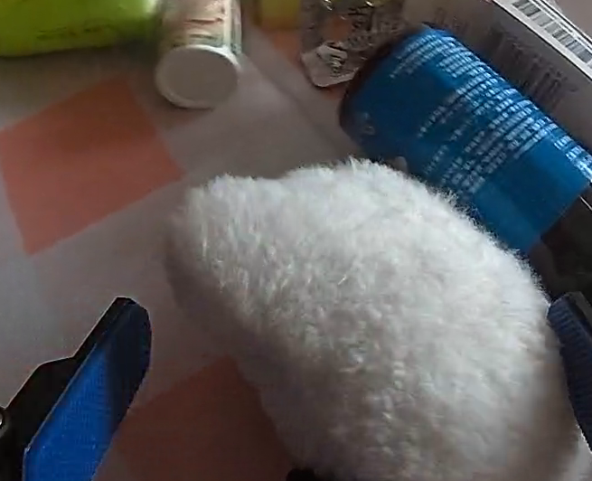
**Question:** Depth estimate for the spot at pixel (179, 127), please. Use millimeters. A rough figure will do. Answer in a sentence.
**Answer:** Along the camera's viewing axis, the spot at pixel (179, 127) is 178 millimetres out.

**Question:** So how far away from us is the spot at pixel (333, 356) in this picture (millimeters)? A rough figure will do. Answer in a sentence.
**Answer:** As far as I can tell, the spot at pixel (333, 356) is 92 millimetres from the camera.

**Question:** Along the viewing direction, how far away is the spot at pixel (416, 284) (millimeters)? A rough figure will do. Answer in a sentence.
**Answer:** The spot at pixel (416, 284) lies at roughly 98 millimetres from the camera.

